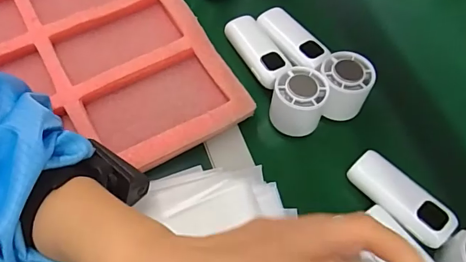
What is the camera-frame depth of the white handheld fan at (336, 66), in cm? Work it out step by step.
Opposite edges: (275, 7), (354, 117)
Actual span across the view: about 15.4 cm
Span in pixels = sqrt((354 - 275)^2 + (117 - 7)^2) = 135 px
Focal length: about 410 px
Depth = focal length * actual span / span in pixels = 410 * 15.4 / 135 = 46.8 cm
